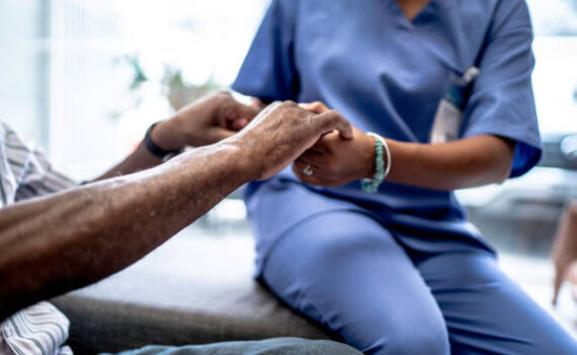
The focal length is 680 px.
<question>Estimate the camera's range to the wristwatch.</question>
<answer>908 millimeters</answer>
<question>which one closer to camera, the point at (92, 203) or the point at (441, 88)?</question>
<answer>the point at (92, 203)</answer>
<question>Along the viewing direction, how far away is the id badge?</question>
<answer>990 millimeters</answer>
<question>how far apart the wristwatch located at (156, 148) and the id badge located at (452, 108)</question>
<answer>429 millimeters</answer>
